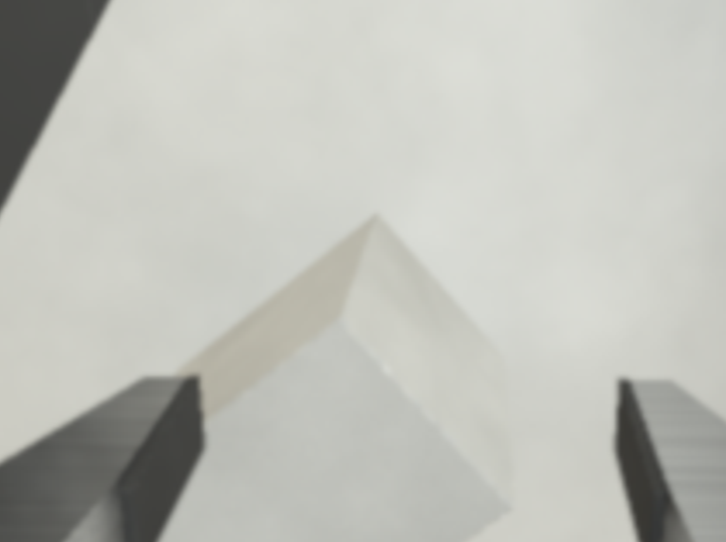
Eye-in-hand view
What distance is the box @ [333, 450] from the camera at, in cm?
21.5 centimetres
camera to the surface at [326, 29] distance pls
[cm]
25.8 centimetres
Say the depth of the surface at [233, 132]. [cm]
27.3 centimetres
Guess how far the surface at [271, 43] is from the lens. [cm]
26.2 centimetres
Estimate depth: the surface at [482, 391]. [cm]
24.9 centimetres
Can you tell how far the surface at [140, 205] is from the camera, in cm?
28.4 centimetres
